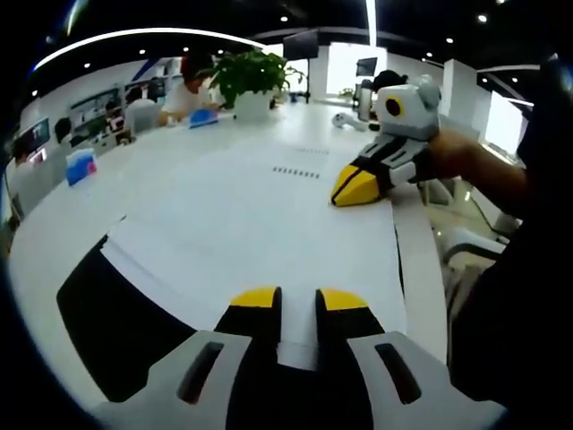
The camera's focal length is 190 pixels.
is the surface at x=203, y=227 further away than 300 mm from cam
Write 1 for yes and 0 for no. 0
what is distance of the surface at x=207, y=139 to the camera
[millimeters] 466 mm.
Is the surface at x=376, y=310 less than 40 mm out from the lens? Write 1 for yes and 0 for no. 0
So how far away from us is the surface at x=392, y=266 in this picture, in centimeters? 13.8 cm.
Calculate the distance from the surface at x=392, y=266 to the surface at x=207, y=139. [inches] 20.7 in.
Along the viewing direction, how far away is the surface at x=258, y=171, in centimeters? 27.1 cm.
